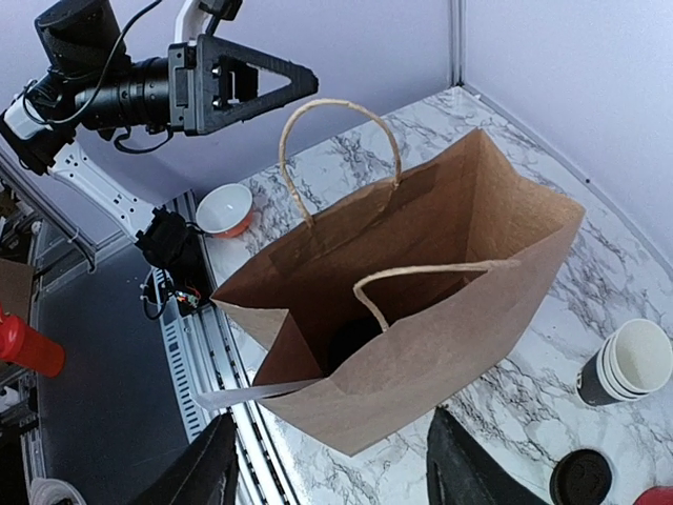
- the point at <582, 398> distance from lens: 0.378 m
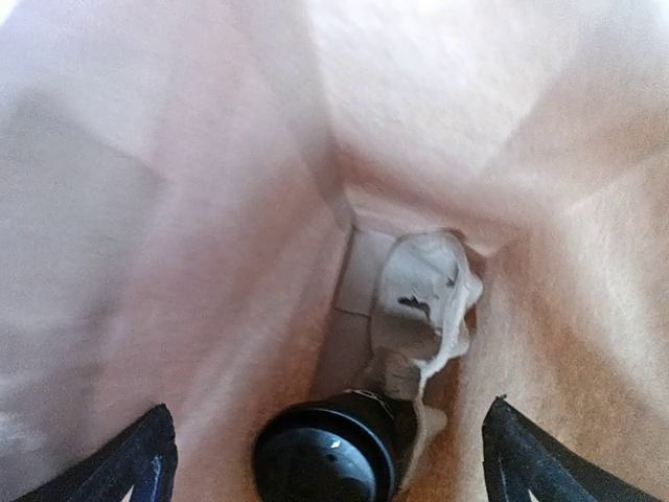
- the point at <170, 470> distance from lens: 0.086 m
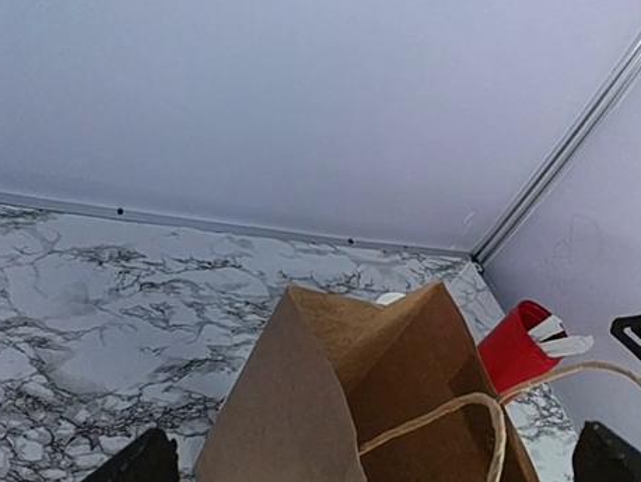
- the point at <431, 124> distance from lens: 0.732 m
